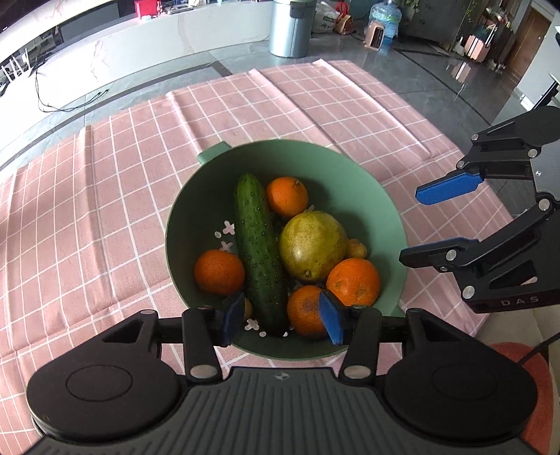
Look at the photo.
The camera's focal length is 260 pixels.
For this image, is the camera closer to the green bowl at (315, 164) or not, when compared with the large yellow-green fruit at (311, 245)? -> no
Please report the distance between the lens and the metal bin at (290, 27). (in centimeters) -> about 110.2 cm
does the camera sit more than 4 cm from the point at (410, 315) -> yes
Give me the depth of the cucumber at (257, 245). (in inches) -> about 8.8 in
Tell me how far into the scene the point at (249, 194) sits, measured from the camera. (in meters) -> about 0.236 m
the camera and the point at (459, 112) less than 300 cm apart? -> yes
